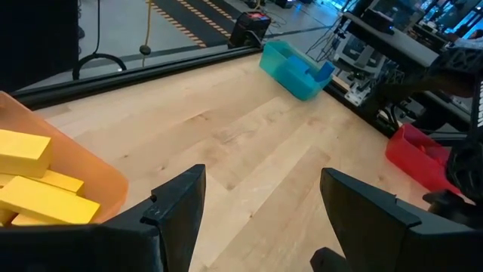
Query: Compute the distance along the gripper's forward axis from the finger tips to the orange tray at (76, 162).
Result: 5 inches.
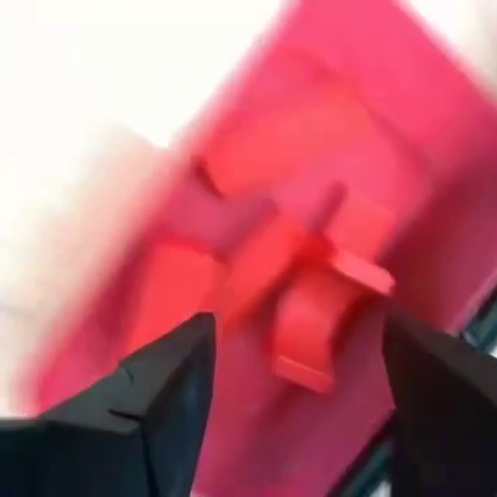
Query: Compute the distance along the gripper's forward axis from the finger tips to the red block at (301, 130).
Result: 5 inches.
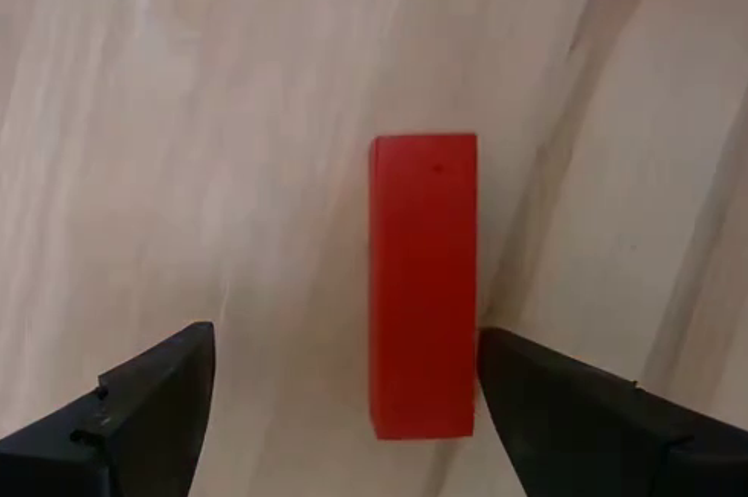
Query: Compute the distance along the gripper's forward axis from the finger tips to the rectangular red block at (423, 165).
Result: 1 inch.
